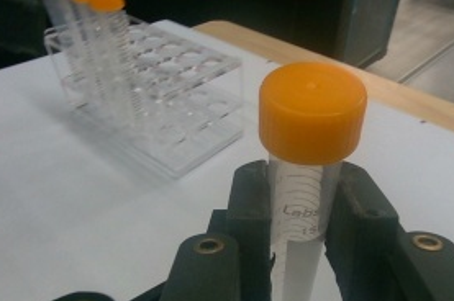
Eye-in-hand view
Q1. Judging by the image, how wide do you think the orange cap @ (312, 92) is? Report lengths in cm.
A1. Maybe 1.7 cm.

